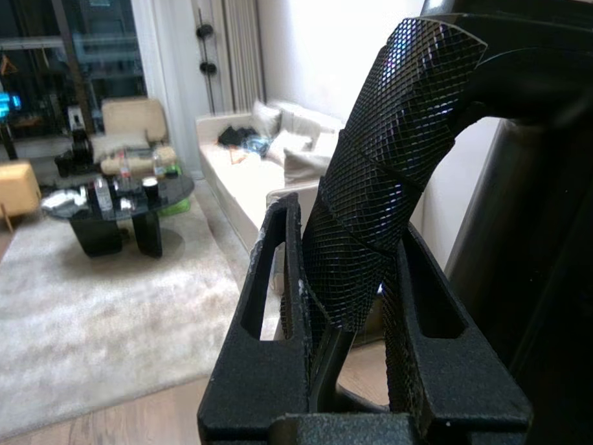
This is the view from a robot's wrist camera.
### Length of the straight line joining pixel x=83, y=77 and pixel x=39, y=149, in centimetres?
~99.7 cm.

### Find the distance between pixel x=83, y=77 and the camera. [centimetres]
~392.6 cm.

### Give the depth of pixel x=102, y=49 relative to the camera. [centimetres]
~389.0 cm.

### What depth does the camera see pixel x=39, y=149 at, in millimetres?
~4342 mm.

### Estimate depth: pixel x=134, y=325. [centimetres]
~207.2 cm.

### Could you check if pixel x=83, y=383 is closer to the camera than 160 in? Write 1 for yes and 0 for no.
1

